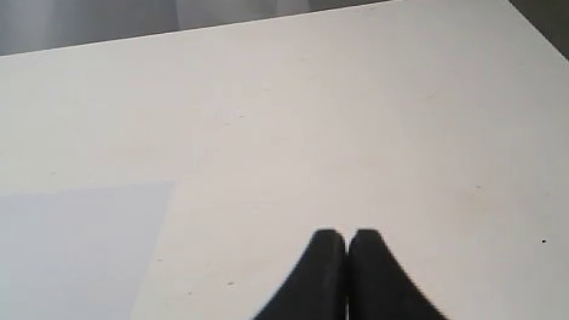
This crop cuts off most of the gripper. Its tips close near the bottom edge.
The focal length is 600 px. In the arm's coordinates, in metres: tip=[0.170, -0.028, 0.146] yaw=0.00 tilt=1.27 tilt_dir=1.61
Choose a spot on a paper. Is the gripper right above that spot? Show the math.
Paper: at (38, 312)
Spot straight below the gripper: below the image
Gap right in the image ~ -0.185 m
Gap up in the image ~ 0.137 m
Image right, in the arm's axes = (cos(yaw), sin(yaw)) = (cos(0.00), sin(0.00)) = (1.000, 0.000)
Image up, in the arm's axes = (-sin(yaw), cos(yaw)) = (0.000, 1.000)
Move = gap right * image right + gap up * image up = -0.185 * (1.000, 0.000) + 0.137 * (0.000, 1.000) = (-0.185, 0.137) m
Goal = tip + move = (0.170, -0.028) + (-0.185, 0.137) = (-0.015, 0.109) m
Length of the move = sqrt((-0.185)**2 + 0.137**2) = 0.230 m
Lined up (within 0.02 m)? 0.230 >= 0.02, so no
